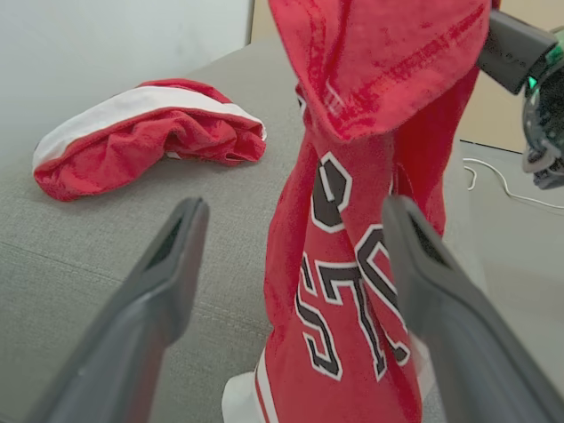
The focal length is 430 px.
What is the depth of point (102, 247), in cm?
37.6
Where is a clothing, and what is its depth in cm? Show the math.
Location: (171, 119)
Edges: (33, 157), (246, 112)
Apparent size = √((246 - 33)² + (157 - 112)²) = 218 px
Physical size ≈ 21.2 cm
Depth = focal length × physical size / apparent size = 430 × 21.2 / 218 = 41.8 cm
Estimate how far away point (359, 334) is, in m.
0.179
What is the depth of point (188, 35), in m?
1.225
